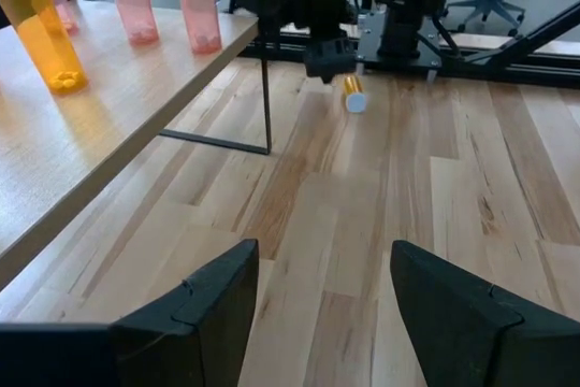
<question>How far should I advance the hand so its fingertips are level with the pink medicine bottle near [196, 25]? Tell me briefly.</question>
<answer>6.6 in.</answer>
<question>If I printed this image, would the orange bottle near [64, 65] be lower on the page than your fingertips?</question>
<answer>No.</answer>
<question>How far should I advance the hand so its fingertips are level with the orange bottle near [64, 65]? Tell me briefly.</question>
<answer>4.9 in.</answer>
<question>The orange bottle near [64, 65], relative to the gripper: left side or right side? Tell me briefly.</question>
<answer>Pretty sure it's left.</answer>
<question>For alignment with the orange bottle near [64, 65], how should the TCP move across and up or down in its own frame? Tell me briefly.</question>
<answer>Go 6.0 in left and 2.3 in up.</answer>
